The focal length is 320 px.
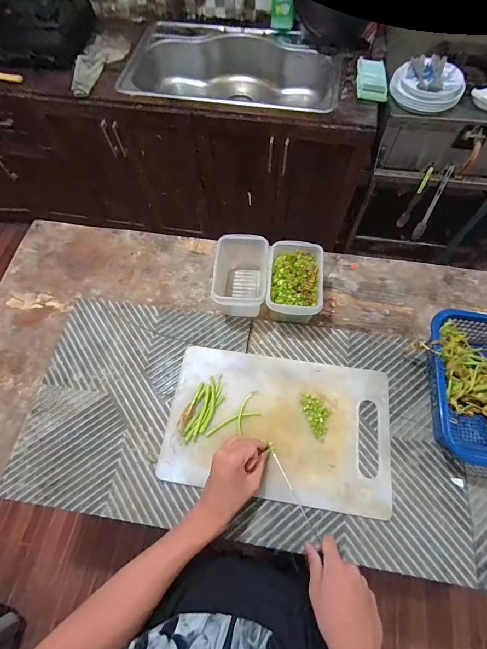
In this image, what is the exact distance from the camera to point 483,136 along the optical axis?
103.4 cm

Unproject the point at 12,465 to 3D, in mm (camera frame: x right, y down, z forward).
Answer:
(-413, 253, 567)

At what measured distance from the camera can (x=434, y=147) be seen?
1118mm

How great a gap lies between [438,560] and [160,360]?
0.58m

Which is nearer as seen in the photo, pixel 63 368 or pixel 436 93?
pixel 63 368

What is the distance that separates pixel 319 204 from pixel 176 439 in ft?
3.82

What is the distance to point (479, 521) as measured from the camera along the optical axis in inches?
20.04

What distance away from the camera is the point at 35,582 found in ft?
4.04

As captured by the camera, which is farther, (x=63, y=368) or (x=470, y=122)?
(x=470, y=122)

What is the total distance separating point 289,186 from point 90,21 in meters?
1.13

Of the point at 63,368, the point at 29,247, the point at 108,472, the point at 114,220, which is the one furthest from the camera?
the point at 114,220

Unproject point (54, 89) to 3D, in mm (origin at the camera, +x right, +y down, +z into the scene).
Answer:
(-815, -1013, 1364)

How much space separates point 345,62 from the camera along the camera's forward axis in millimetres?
1234

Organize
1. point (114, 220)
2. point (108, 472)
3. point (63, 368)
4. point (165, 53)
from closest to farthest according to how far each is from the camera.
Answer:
point (108, 472)
point (63, 368)
point (165, 53)
point (114, 220)

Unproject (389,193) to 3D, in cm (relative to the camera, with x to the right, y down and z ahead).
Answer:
(68.7, -61.5, 148.4)

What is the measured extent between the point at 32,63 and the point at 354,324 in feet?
5.33

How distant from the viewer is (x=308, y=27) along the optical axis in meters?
1.28

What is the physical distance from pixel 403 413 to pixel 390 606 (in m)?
1.18

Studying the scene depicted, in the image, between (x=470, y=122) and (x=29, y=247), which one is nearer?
(x=29, y=247)

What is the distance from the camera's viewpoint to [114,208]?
184.2 cm

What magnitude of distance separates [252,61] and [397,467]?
5.625 ft

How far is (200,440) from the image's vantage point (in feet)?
1.88

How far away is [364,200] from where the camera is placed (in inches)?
58.18
